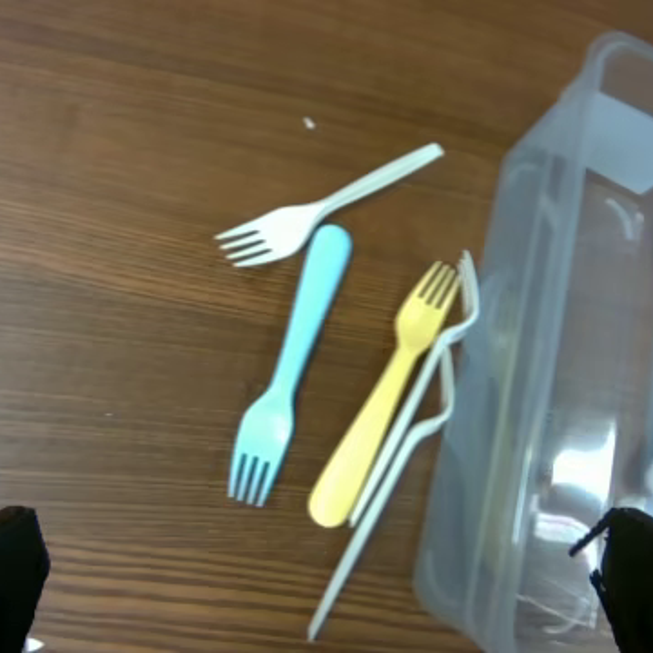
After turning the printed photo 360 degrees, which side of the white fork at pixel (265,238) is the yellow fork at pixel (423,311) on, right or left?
right
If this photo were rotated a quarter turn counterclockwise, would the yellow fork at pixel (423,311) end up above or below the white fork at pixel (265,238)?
above
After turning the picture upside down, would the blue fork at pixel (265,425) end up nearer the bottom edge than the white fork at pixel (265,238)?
no
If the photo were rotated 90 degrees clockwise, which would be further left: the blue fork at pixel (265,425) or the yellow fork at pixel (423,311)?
the blue fork
